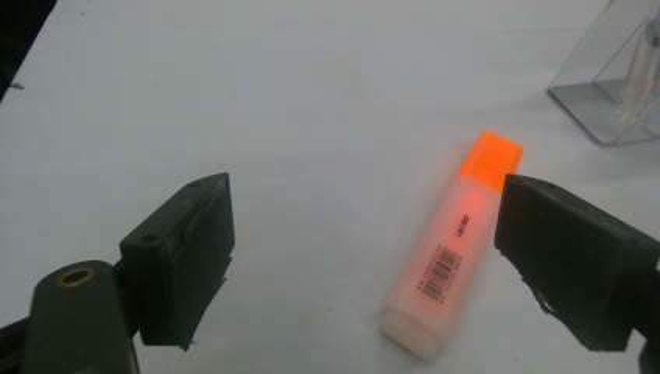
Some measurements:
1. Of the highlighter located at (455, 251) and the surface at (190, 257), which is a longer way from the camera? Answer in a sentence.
Comparing how far the highlighter located at (455, 251) and the surface at (190, 257) are from the camera, the farther is the highlighter located at (455, 251).
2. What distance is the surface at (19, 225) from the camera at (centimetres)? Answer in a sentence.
Measured from the camera, the surface at (19, 225) is 14.5 cm away.
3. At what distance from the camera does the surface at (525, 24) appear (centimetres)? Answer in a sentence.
Relative to the camera, the surface at (525, 24) sits at a depth of 29.5 cm.
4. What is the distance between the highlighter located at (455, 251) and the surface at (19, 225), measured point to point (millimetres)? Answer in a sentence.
As the crow flies, the highlighter located at (455, 251) to the surface at (19, 225) is 186 mm.
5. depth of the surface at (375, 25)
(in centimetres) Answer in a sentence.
The z-distance from the camera to the surface at (375, 25) is 27.0 cm.
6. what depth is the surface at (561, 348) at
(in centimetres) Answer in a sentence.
Along the camera's viewing axis, the surface at (561, 348) is 13.3 cm out.
